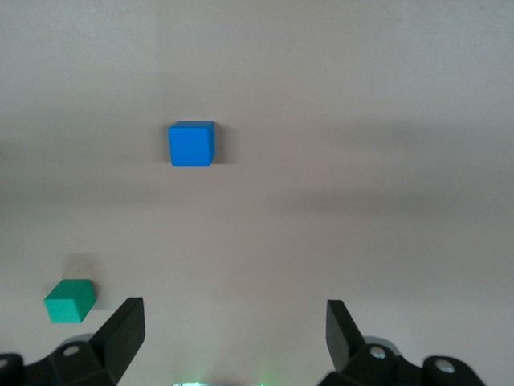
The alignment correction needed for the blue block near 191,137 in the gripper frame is 69 mm left and 104 mm up.
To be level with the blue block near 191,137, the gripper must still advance 230 mm.
